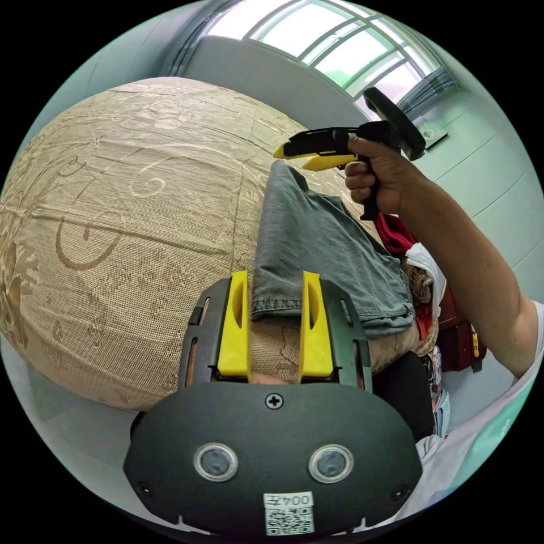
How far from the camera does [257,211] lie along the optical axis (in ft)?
0.821

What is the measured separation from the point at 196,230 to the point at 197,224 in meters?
0.010

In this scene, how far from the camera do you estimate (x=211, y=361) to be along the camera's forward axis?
6.4 cm

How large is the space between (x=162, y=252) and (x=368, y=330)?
0.340m

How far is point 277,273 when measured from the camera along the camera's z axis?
191mm

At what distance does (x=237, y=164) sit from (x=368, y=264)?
1.280ft

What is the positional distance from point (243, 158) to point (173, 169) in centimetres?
17.3

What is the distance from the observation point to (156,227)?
0.147m

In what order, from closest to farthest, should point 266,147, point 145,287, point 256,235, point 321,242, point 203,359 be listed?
1. point 203,359
2. point 145,287
3. point 256,235
4. point 321,242
5. point 266,147

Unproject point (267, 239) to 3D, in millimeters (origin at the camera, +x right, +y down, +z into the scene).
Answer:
(-7, -48, 201)

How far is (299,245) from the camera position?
0.786ft

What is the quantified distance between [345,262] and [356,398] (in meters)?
0.300

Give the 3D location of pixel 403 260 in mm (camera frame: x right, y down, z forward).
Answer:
(594, -77, 584)

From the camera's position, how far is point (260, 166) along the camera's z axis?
322 millimetres

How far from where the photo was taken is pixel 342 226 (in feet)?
1.211

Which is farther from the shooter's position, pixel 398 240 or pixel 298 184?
pixel 398 240

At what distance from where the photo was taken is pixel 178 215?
170 millimetres

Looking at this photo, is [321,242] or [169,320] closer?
[169,320]

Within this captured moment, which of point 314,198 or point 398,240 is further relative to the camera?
point 398,240

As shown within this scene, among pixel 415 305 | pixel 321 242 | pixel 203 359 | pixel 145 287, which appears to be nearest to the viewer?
pixel 203 359

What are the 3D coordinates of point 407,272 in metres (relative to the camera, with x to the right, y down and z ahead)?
(0.601, -0.020, 0.566)

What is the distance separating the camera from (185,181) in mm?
195

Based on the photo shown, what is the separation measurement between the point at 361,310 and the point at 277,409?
0.859 feet
